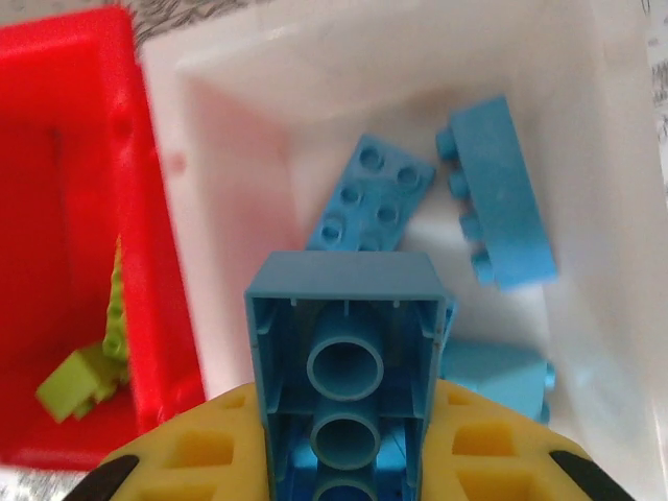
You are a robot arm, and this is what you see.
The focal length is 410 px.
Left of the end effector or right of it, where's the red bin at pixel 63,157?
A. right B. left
B
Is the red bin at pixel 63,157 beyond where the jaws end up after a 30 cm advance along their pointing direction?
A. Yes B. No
B
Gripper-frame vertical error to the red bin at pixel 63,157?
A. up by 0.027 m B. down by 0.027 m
A
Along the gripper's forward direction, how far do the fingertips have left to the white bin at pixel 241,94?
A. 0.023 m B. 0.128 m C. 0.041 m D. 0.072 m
D
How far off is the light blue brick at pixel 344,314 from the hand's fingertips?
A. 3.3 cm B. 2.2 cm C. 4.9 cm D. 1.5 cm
A
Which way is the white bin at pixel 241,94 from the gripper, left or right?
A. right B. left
B
